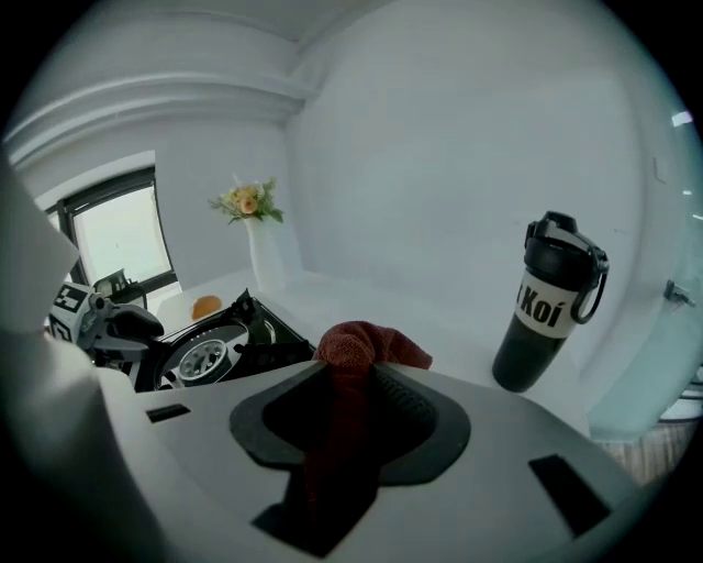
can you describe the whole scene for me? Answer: a gripper is holding a bunched dark red cloth over a white surface in a pale, white-walled room. a black tumbler with a light band stands on the right, and a vase of flowers sits toward the back on the left. there's also a black device with a round part, another robotic-looking gripper and a dark-framed window on the left.
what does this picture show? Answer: a wide view from a gripper holding a dark red cloth, with a black tumbler, a vase of flowers and some dark equipment on a white surface.
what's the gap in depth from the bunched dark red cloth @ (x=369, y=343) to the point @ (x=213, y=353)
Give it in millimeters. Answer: 52 mm.
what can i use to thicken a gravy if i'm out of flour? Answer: cornstarch mixed with cold water
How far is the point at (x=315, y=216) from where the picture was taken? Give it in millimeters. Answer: 1266 mm.
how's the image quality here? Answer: it's a fisheye view with dark corners, muted colours and a slightly soft look.
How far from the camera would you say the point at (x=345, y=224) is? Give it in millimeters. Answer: 1085 mm.
